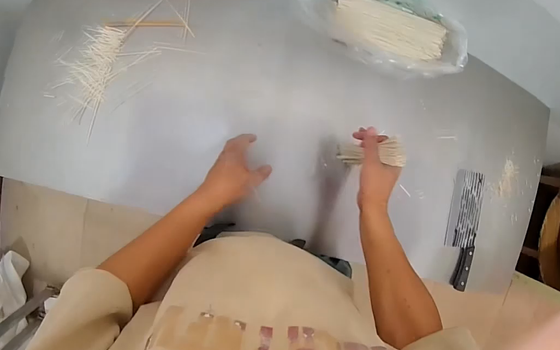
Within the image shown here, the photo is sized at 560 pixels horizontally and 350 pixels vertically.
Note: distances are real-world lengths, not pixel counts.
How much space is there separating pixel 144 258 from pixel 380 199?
36.0 cm

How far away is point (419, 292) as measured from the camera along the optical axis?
1.439 ft

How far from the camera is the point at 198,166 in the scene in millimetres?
718

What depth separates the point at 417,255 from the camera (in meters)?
1.352

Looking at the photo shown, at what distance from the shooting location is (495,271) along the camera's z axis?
2.524 ft

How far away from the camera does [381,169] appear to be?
20.46 inches

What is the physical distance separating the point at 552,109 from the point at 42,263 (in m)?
2.119

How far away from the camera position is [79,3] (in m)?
0.619

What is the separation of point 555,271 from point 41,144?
6.369 feet

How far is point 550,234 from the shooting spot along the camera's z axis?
1077 mm

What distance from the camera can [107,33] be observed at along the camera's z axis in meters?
0.641

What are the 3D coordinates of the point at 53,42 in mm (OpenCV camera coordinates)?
(-530, -346, 629)

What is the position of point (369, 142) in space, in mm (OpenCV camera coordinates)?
(145, -57, 536)

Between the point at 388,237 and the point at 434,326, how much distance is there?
0.154m

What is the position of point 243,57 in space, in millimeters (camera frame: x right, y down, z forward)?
(-79, -262, 709)

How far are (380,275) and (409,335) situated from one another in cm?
10.0

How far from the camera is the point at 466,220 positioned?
29.09 inches
